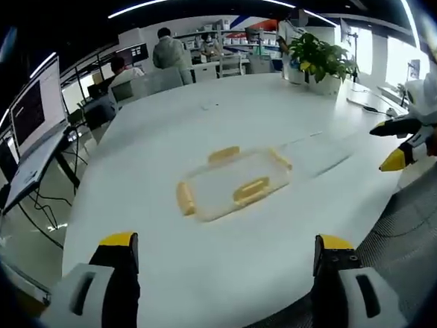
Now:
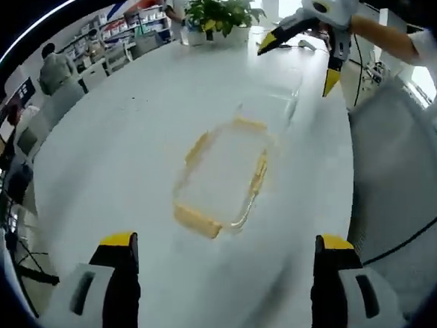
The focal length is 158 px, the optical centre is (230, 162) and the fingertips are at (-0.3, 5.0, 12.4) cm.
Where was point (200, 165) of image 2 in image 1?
[218, 169]
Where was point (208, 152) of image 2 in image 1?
[230, 162]
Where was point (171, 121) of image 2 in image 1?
[226, 131]
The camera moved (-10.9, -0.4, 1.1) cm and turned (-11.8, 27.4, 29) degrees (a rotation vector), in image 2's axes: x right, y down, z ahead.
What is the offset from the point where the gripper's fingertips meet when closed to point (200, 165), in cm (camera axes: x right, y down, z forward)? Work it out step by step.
Match in image 1: (218, 169)
Lens distortion: small
Without the rotation = (218, 169) rotated by (11.8, -27.4, -29) degrees = (133, 163)
Disparity in x = 133 - 200 = -67 px
Pixels from centre = 133 - 230 = -97 px
Depth = (focal length * move right - pixels from centre * move ahead) / disparity = (158 * (-10.9) - (-97) * 1.1) / (-67) = (-1722.2 - (-106.7)) / (-67) = -1615.5 / (-67) = 24.1 cm
Right of the camera = (x - centre x) * depth / focal length = (200 - 230) * 24.1 / 158 = -4.6 cm
Down from the camera = (y - centre y) * depth / focal length = (165 - 162) * 24.1 / 158 = 0.5 cm
Offset = (right, down, depth) - fingertips = (-4.6, 0.5, 24.1) - (-0.3, 5.0, 12.4) = (-4.3, -4.5, 11.7) cm
Between the fingers? no
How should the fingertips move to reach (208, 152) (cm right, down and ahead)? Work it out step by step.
Match in image 1: (230, 162)
Lens distortion: small
Without the rotation = (230, 162) rotated by (11.8, -27.4, -29) degrees = (142, 149)
Disparity in x = 142 - 208 = -66 px
Pixels from centre = 142 - 230 = -88 px
Depth = (focal length * move right - pixels from centre * move ahead) / disparity = (158 * (-10.9) - (-88) * 1.1) / (-66) = (-1722.2 - (-96.8)) / (-66) = -1625.4 / (-66) = 24.6 cm
Right of the camera = (x - centre x) * depth / focal length = (208 - 230) * 24.6 / 158 = -3.4 cm
Down from the camera = (y - centre y) * depth / focal length = (152 - 162) * 24.6 / 158 = -1.6 cm
Offset = (right, down, depth) - fingertips = (-3.4, -1.6, 24.6) - (-0.3, 5.0, 12.4) = (-3.1, -6.6, 12.2) cm
Between the fingers? no
